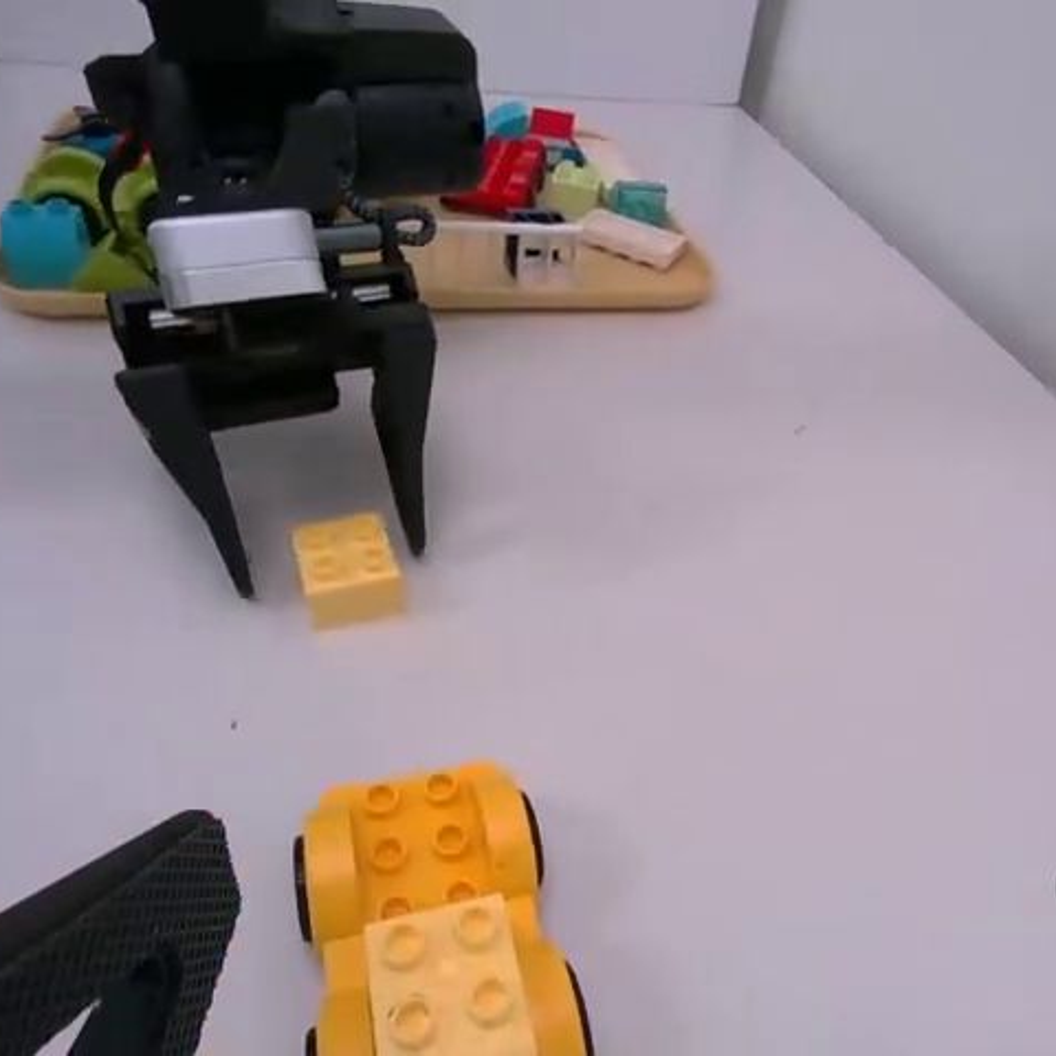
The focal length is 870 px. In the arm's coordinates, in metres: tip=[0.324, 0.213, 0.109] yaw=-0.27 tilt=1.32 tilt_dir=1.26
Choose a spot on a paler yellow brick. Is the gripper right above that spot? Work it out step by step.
Paler yellow brick: pixel (449, 982)
Going straight down, the gripper lands: below the image
Error right in the image ≈ -0.026 m
Error up in the image ≈ 0.029 m
Image right, in the arm's axes = (cos(yaw), sin(yaw)) = (cos(-0.27), sin(-0.27)) = (0.964, -0.267)
Image up, in the arm's axes = (-sin(yaw), cos(yaw)) = (0.267, 0.964)
Move = error right × image right + error up × image up = -0.026 × (0.964, -0.267) + 0.029 × (0.267, 0.964) = (-0.017, 0.035) m
Goal = tip + move = (0.324, 0.213) + (-0.017, 0.035) = (0.307, 0.248) m
Distance to move = √((-0.017)² + 0.035²) = 0.039 m
Lined up (within 0.02 m)? 0.039 ≥ 0.02, so no
